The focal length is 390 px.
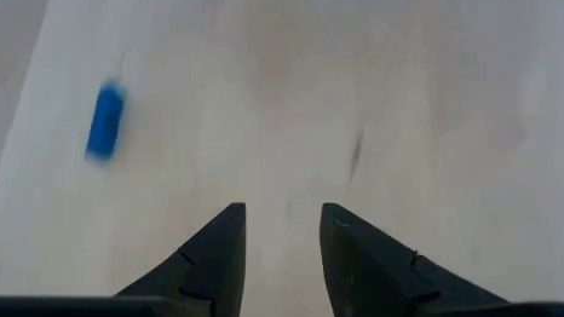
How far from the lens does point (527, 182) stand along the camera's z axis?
22.4 cm

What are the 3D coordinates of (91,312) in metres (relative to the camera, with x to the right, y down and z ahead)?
(-0.017, 0.014, 0.034)

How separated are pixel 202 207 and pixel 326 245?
5.79 inches

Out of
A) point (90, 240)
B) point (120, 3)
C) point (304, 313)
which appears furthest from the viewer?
point (120, 3)

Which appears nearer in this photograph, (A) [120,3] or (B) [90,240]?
(B) [90,240]

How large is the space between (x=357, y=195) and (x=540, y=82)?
126 mm

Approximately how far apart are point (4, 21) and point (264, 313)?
0.298 meters

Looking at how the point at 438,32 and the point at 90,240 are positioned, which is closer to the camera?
the point at 90,240

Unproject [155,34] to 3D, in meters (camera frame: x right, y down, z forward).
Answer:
(-0.091, -0.089, 0.275)

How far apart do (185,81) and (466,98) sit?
0.176m

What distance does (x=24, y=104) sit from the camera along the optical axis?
0.267 m

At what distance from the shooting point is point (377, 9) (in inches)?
10.44

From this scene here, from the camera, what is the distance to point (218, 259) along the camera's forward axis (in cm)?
7.2

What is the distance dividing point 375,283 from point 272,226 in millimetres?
160

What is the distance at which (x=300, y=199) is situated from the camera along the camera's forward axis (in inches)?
9.08

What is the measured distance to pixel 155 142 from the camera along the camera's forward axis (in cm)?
24.9

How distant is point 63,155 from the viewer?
0.826 ft

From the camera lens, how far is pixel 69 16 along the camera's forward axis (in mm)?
287

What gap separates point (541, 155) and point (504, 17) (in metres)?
0.091

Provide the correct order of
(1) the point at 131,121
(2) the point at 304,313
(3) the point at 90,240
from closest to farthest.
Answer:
(2) the point at 304,313 < (3) the point at 90,240 < (1) the point at 131,121

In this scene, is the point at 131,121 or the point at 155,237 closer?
the point at 155,237

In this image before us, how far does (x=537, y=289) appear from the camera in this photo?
0.207 meters

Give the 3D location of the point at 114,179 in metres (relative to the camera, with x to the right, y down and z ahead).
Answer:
(-0.108, 0.014, 0.244)
